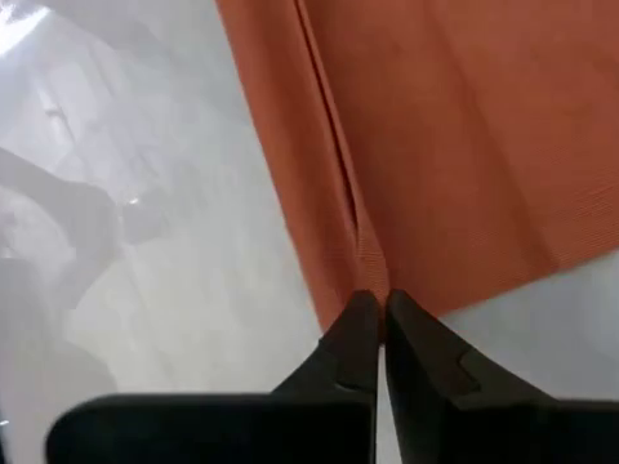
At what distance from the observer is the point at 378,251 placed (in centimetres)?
12.8

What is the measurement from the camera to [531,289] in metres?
0.106

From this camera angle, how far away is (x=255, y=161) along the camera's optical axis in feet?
0.491

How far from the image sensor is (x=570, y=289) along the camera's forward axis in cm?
10.2

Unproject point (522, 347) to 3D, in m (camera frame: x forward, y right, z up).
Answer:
(0.105, 0.056, -0.030)

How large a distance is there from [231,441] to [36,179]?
21.8 cm

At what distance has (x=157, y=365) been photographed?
0.534 feet

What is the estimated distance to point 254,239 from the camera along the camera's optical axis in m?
0.147

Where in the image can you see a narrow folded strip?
[277, 155]

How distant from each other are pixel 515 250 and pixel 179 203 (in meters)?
0.120

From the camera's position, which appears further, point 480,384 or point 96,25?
point 96,25

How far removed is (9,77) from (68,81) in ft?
0.166

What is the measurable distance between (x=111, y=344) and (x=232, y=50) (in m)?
0.125

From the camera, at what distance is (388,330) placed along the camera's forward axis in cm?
8.8

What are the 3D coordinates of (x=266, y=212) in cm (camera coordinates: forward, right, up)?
(14.5, -1.4, 0.7)

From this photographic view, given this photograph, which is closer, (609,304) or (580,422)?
(580,422)

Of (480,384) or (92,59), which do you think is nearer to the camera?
(480,384)

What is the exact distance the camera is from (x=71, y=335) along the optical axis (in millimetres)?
188
